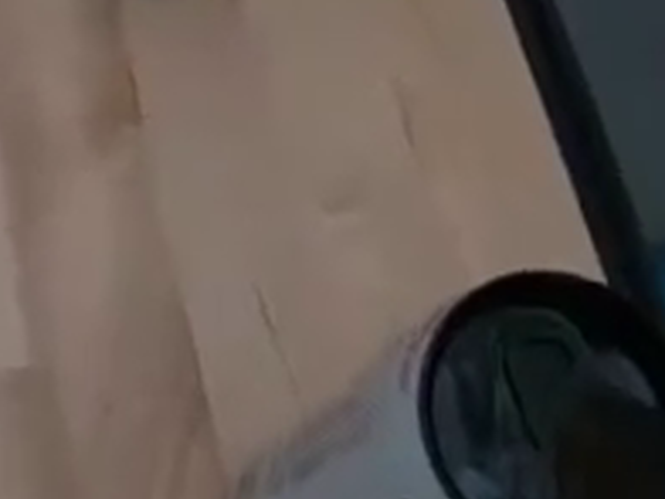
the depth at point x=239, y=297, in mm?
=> 359 mm
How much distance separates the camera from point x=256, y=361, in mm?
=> 353 mm
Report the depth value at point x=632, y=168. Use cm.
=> 147.1 cm
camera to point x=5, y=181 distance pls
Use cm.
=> 34.9 cm
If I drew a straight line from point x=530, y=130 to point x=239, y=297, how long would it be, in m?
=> 0.132 m
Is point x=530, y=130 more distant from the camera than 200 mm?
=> Yep
